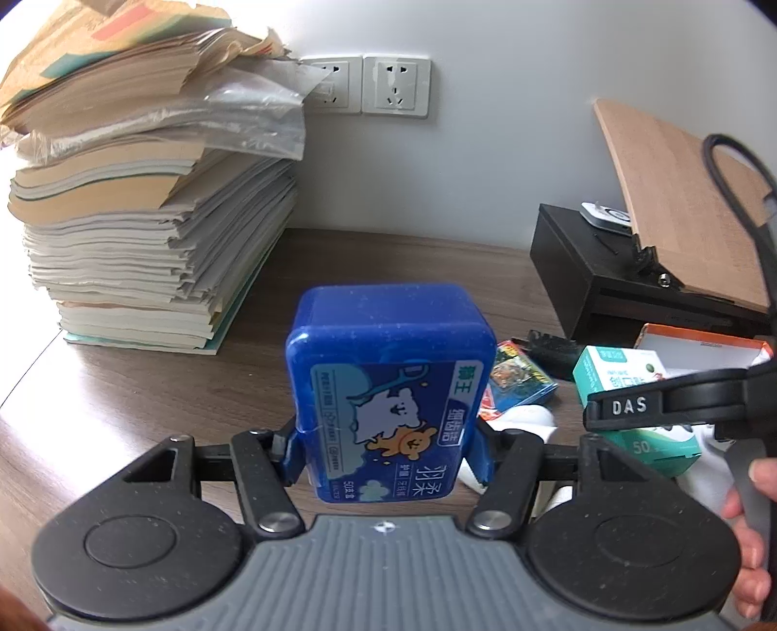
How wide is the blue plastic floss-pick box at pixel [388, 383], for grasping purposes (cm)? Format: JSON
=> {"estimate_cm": 5}
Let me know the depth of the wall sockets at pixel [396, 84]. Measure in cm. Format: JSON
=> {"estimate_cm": 38}
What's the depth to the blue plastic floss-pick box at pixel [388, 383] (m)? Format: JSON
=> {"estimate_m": 0.10}
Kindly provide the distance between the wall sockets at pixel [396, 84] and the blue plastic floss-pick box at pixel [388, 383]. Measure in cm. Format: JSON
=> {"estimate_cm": 43}
